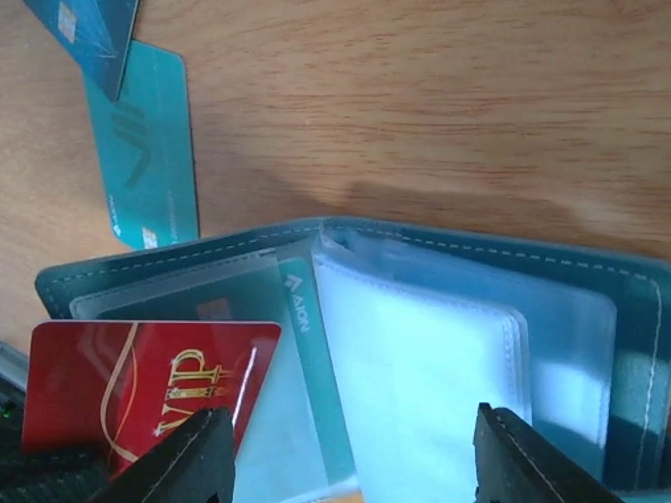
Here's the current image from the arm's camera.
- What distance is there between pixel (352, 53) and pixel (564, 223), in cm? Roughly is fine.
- Roughly 6 centimeters.
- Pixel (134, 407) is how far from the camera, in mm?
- The depth is 125 millimeters.
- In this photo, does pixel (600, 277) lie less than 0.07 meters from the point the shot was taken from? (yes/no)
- no
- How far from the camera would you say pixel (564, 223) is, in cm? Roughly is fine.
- The depth is 10 centimeters.
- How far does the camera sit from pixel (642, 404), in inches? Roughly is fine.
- Its depth is about 4 inches.
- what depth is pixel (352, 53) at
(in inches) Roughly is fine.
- It's 4 inches away.
